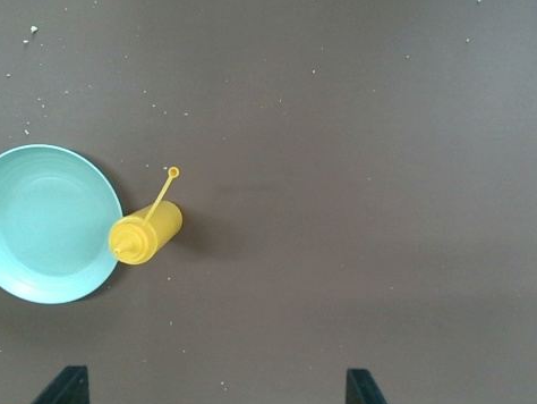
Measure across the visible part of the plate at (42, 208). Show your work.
Actual size ≈ 19.7 cm
Opposite edges: (33, 301), (51, 145)
Apparent size = √((51 − 33)² + (301 − 145)²) = 157 px
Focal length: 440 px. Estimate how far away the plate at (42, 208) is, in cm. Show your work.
Distance from the camera = focal length × actual size ÷ apparent size = 440 × 19.7 ÷ 157 = 55.2 cm
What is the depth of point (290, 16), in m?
0.519
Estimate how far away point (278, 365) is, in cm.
58.4
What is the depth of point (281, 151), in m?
0.541
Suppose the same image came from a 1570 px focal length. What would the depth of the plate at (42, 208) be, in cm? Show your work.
Distance from the camera = focal length × actual size ÷ apparent size = 1570 × 19.7 ÷ 157 = 197.0 cm
